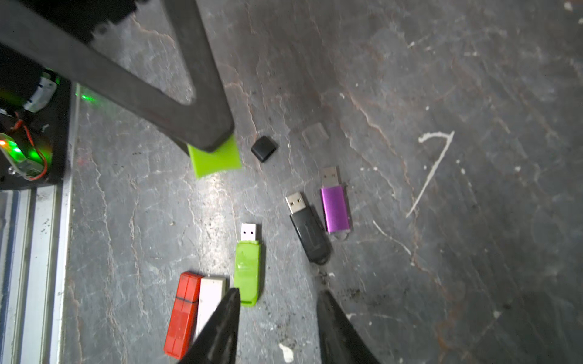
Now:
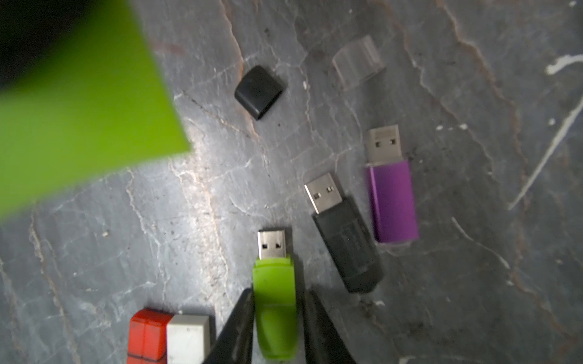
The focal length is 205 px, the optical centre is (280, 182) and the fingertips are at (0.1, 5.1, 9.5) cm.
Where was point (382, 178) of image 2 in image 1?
[328, 194]
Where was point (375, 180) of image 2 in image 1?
[324, 195]
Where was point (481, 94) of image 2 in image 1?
[383, 151]
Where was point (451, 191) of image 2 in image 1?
[371, 204]
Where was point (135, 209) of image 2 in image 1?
[191, 210]
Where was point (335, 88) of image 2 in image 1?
[304, 147]
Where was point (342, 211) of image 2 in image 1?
[305, 212]
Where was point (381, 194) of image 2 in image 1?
[327, 203]
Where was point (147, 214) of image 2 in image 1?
[197, 213]
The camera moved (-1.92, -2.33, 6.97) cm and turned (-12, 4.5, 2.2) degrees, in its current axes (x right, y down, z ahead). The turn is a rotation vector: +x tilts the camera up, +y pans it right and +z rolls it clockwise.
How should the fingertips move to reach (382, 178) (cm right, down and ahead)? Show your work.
Match in image 1: (328, 194)
Lens distortion: small
With the camera's turn undone = (328, 194) rotated by (12, -4.5, -2.2) degrees = (311, 149)
Shift in x = 311 - 382 = -71 px
Pixels from centre = 311 - 280 = 31 px
Depth = (focal length · move right - pixels from centre · move ahead) / shift = (205 · (-1.92) - 31 · 6.97) / (-71) = (-393.6 - 216.07) / (-71) = -609.67 / (-71) = 8.6 cm
Right of the camera = (x - centre x) · depth / focal length = (382 - 280) · 8.6 / 205 = 4.3 cm
Down from the camera = (y - centre y) · depth / focal length = (178 - 182) · 8.6 / 205 = -0.2 cm
From the fingertips = (right, down, depth) - fingertips = (4.3, -0.2, 8.6) - (0.1, 5.1, 9.5) = (4.2, -5.3, -0.9) cm
Between the fingers? no
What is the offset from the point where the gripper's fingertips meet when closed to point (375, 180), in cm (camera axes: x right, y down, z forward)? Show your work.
Match in image 1: (324, 195)
Lens distortion: small
With the camera's turn undone = (324, 195) rotated by (12, -4.5, -2.2) degrees = (307, 151)
Shift in x = 307 - 375 = -68 px
Pixels from centre = 307 - 280 = 27 px
Depth = (focal length · move right - pixels from centre · move ahead) / shift = (205 · (-1.92) - 27 · 6.97) / (-68) = (-393.6 - 188.19) / (-68) = -581.79 / (-68) = 8.6 cm
Right of the camera = (x - centre x) · depth / focal length = (375 - 280) · 8.6 / 205 = 4.0 cm
Down from the camera = (y - centre y) · depth / focal length = (180 - 182) · 8.6 / 205 = -0.1 cm
From the fingertips = (right, down, depth) - fingertips = (4.0, -0.1, 8.6) - (0.1, 5.1, 9.5) = (3.9, -5.2, -0.9) cm
Between the fingers? no
